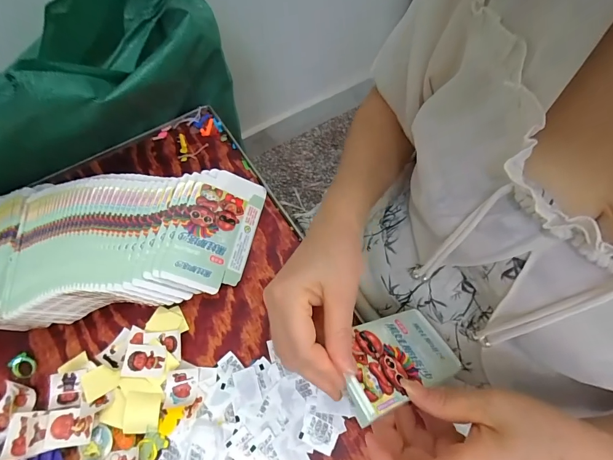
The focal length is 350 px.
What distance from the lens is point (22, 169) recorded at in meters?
0.379

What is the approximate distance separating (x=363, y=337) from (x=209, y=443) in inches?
6.83

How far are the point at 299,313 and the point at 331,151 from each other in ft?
3.380

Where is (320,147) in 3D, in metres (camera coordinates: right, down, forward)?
(0.045, -0.287, 1.229)

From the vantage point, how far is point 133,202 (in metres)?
0.377

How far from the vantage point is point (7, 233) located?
0.325 meters

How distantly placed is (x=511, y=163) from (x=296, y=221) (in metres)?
0.353

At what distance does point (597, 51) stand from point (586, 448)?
23.5 cm

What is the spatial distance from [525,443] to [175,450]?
0.918 feet

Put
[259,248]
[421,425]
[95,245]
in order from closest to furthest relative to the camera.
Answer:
[421,425]
[95,245]
[259,248]

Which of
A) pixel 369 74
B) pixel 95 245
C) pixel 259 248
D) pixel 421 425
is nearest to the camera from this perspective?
pixel 421 425

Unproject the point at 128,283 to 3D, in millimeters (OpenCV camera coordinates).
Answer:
(-180, 54, 341)

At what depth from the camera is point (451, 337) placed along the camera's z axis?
1.167 ft

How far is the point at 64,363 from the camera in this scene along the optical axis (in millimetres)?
341

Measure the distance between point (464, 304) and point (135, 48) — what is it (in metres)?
0.454

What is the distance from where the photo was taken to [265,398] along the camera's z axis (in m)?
0.334

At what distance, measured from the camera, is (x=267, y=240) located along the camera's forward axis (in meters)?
0.415

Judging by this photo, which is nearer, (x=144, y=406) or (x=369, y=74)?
(x=144, y=406)

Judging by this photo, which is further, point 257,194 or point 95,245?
point 257,194

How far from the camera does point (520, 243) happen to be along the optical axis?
0.239 meters

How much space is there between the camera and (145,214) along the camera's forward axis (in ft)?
1.225

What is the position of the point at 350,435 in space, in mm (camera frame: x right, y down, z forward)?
(39, 189, 326)
